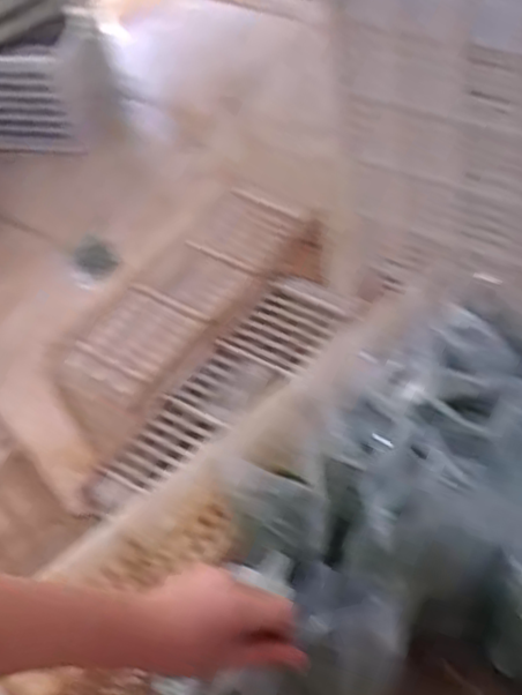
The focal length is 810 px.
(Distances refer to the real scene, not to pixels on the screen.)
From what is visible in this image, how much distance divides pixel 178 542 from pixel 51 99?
7.437ft

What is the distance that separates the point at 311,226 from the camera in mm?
1254

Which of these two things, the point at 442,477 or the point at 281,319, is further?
the point at 281,319

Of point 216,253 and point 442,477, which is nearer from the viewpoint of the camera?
point 442,477

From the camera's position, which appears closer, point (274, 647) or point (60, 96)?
point (274, 647)

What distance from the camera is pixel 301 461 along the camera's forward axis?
30.31 inches

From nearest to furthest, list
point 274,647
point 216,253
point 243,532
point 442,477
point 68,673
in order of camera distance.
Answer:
point 274,647
point 442,477
point 68,673
point 243,532
point 216,253

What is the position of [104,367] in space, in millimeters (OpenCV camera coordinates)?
(-209, 30, 1125)

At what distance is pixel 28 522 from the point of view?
3.623 feet

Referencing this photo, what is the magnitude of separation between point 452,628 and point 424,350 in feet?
0.893

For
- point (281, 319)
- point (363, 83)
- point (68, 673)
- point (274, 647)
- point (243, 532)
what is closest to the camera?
point (274, 647)

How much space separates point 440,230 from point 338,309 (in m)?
0.188

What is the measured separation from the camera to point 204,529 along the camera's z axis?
2.717 feet

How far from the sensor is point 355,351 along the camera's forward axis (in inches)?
31.50

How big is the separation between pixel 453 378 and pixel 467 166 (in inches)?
11.01

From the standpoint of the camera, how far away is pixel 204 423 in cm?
102.5

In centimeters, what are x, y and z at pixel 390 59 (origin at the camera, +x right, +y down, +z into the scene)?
(14.9, -32.1, 96.5)

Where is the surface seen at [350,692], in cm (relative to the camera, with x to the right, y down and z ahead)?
(7.1, 27.7, 61.7)

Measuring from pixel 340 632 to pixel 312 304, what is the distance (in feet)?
2.093

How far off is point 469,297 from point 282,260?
1.392ft

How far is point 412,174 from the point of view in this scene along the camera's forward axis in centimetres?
98.6

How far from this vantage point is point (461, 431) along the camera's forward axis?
739 millimetres

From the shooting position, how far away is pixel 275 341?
1.135 metres
